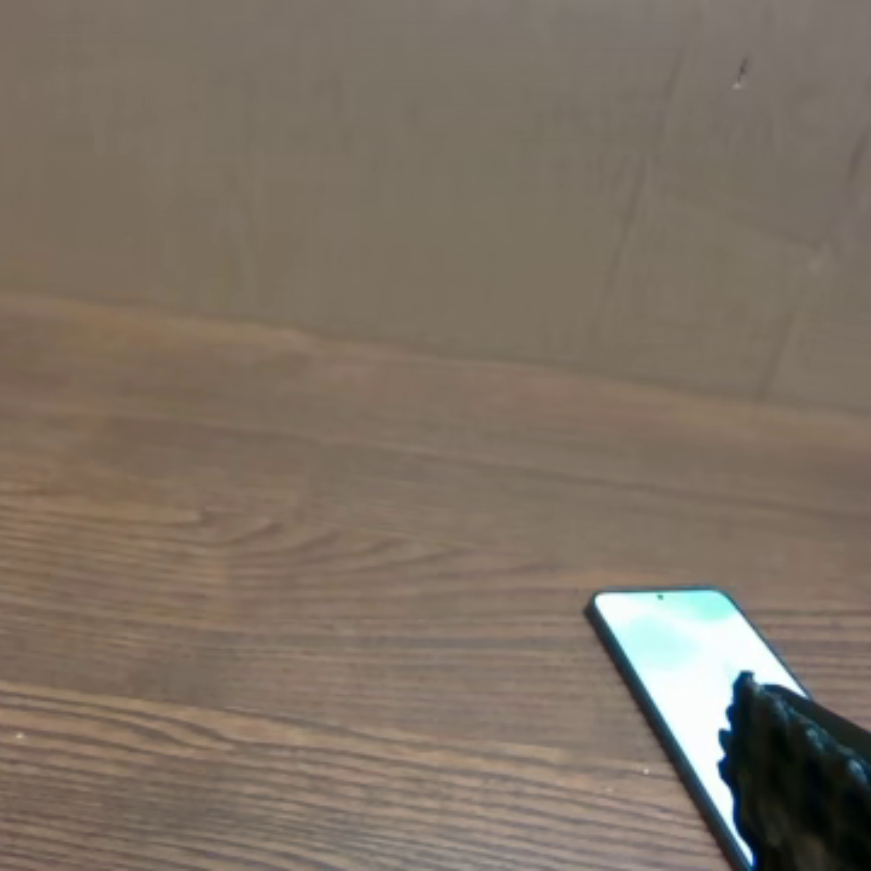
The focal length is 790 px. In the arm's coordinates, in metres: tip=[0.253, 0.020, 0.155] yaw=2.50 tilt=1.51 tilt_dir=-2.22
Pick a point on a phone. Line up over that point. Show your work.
Phone: at (681, 637)
Going straight down, the gripper lands: below the image
Offset right in the image ≈ 0.170 m
Offset up in the image ≈ 0.198 m
Image right, in the arm's axes = (cos(yaw), sin(yaw)) = (cos(2.50), sin(2.50)) = (-0.801, 0.598)
Image up, in the arm's axes = (-sin(yaw), cos(yaw)) = (-0.598, -0.801)
Move = offset right × image right + offset up × image up = 0.170 × (-0.801, 0.598) + 0.198 × (-0.598, -0.801) = (-0.255, -0.057) m
Goal = tip + move = (0.253, 0.020) + (-0.255, -0.057) = (-0.002, -0.037) m
Distance to move = √((-0.255)² + (-0.057)²) = 0.261 m
Lined up before moving (within 0.02 m)? 0.261 ≥ 0.02, so no
